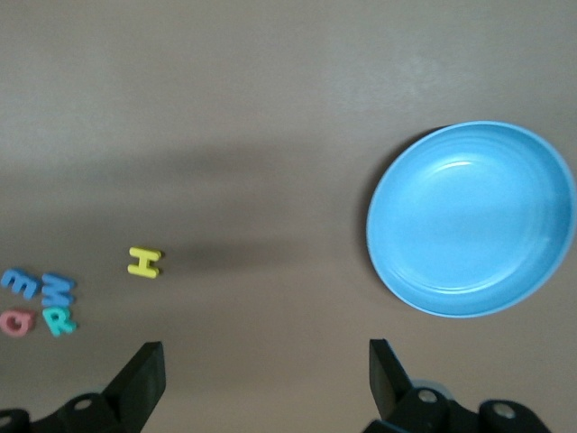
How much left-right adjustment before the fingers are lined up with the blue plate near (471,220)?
0.198 metres to the right.

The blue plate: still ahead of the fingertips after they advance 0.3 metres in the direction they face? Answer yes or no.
No.

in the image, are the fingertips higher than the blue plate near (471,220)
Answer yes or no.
No.

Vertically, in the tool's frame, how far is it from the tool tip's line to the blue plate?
0.035 metres up.

